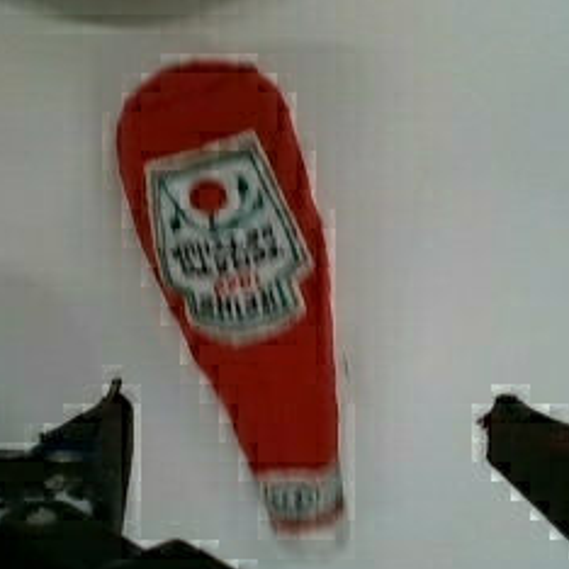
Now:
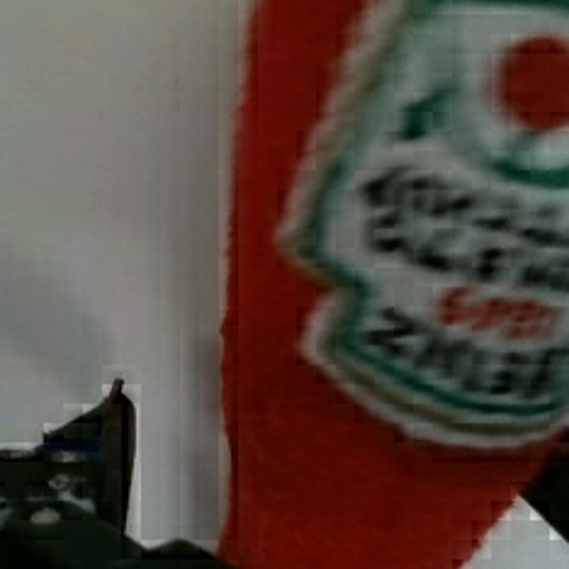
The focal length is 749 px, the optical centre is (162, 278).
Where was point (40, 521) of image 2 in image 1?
on the gripper
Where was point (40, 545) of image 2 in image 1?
on the gripper
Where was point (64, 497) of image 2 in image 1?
on the gripper
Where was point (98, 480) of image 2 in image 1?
on the gripper
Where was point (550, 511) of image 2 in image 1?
on the gripper
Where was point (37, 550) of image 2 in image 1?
on the gripper
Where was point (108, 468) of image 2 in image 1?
on the gripper
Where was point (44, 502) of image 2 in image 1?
on the gripper
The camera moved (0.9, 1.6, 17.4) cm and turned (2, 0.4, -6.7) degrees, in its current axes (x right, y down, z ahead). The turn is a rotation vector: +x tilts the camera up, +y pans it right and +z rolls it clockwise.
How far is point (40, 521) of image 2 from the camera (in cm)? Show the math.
In image 1: it moves with the camera, so can't triangulate
Estimated depth ≈ 9.9 cm
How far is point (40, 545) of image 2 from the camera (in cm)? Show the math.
In image 1: it moves with the camera, so can't triangulate
Estimated depth ≈ 9.4 cm
